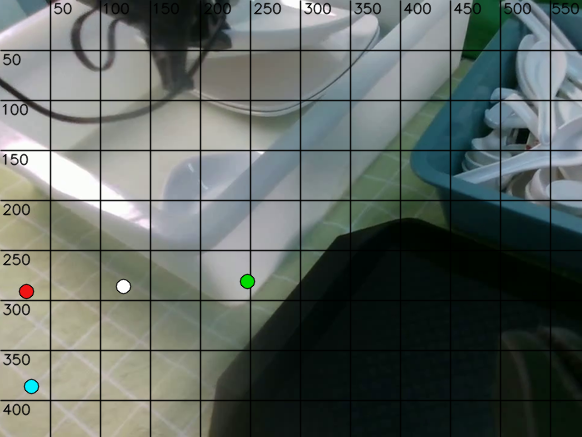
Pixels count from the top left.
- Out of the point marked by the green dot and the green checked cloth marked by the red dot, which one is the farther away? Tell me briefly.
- That's the green checked cloth marked by the red dot.
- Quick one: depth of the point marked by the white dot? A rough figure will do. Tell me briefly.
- About 22 in.
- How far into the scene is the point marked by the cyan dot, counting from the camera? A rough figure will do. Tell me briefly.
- I'd estimate 19 in.
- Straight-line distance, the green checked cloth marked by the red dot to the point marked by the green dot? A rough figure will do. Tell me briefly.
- Around 9 in, point to point.
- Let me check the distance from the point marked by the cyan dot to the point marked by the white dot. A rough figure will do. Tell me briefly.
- Around 4 in.
